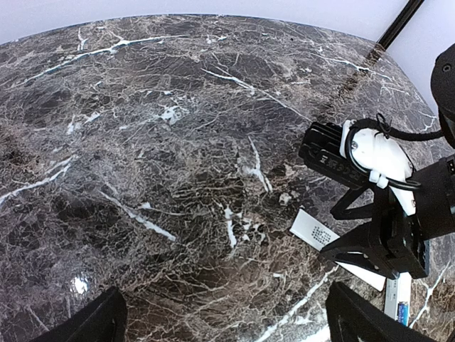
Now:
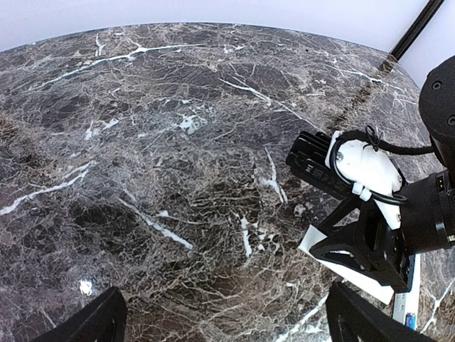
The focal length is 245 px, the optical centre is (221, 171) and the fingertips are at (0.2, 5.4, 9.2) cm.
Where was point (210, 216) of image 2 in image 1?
[192, 207]
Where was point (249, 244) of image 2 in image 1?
[234, 234]
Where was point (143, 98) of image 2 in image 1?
[125, 90]
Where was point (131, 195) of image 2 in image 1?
[113, 188]
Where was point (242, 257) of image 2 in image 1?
[226, 248]
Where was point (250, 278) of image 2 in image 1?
[235, 269]
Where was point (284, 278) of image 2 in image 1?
[270, 269]
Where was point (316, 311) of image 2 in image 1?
[304, 302]
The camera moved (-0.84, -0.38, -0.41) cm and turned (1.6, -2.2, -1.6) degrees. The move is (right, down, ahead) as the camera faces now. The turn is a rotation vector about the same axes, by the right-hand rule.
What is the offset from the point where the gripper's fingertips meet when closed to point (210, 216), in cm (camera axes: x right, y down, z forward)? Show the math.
In image 1: (192, 207)
Lens distortion: too large to triangulate
Depth by eye ≈ 23.4 cm
Right of the camera = (x - centre x) × depth / focal length = (210 - 221) × 23.4 / 245 = -1.1 cm
Down from the camera = (y - centre y) × depth / focal length = (216 - 171) × 23.4 / 245 = 4.3 cm
Offset = (right, down, depth) - fingertips = (-1.1, 4.3, 23.4) - (0.2, 5.4, 9.2) = (-1.3, -1.1, 14.2) cm
Between the fingers? no
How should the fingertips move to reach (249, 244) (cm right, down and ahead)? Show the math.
In image 1: (234, 234)
Lens distortion: small
With the camera's turn undone = (234, 234) rotated by (-1.6, 2.2, 1.6) degrees = (242, 242)
Disparity in x = 242 - 249 = -7 px, too small to triangulate
Depth by eye ≈ 22.9 cm
Right of the camera ≈ 2.8 cm
Down from the camera ≈ 7.0 cm
Offset = (right, down, depth) - fingertips = (2.8, 7.0, 22.9) - (0.2, 5.4, 9.2) = (2.6, 1.6, 13.7) cm
Between the fingers? no
